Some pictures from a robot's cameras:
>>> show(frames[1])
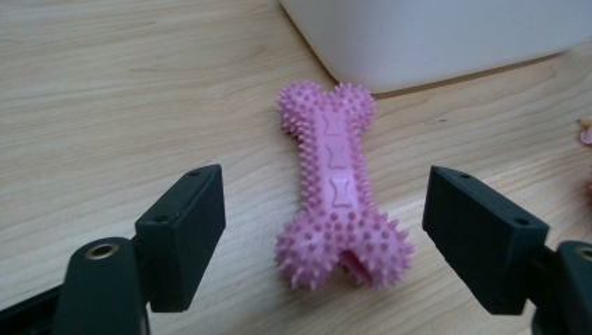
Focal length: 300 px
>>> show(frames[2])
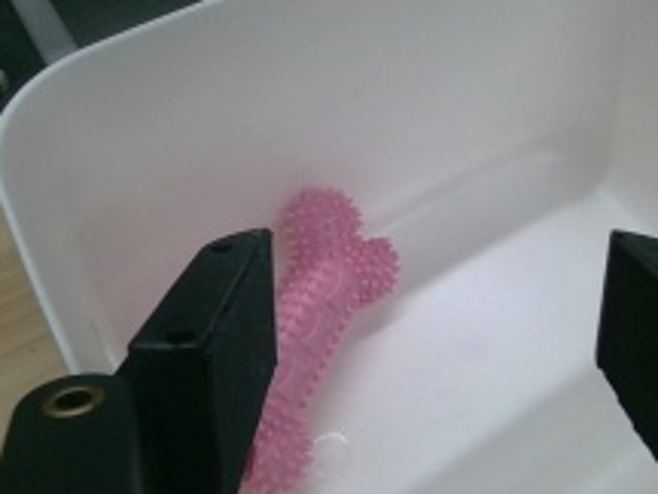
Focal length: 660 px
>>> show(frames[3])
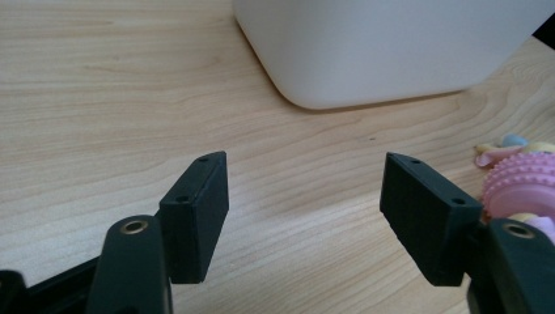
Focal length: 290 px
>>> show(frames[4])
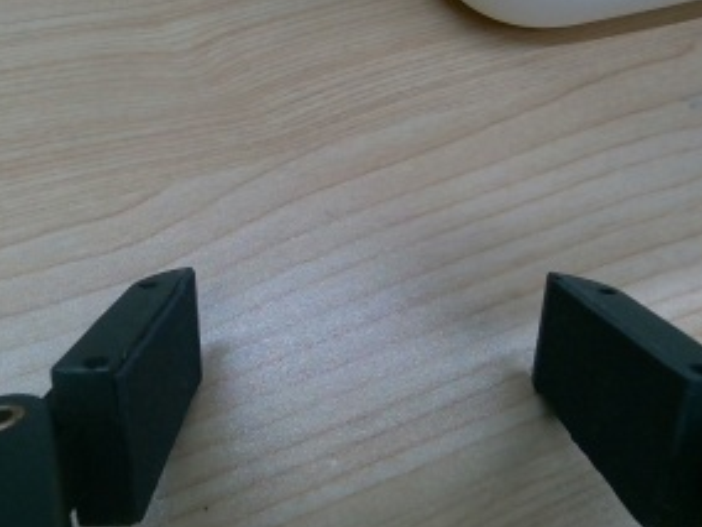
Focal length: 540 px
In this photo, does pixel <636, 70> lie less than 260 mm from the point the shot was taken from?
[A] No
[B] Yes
B
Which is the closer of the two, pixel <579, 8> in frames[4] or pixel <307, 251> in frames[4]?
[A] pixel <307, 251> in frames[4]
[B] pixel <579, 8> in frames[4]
A
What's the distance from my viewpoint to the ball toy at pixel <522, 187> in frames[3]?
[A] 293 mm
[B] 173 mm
B
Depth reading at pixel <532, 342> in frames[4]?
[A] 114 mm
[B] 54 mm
A
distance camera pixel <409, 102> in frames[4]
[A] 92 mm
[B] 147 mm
B
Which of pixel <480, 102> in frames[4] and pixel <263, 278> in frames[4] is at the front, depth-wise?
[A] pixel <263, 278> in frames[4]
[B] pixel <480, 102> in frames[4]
A
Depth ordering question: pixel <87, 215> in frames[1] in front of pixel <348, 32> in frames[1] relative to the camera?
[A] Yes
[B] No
A
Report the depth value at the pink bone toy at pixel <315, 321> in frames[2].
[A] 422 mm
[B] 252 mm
B
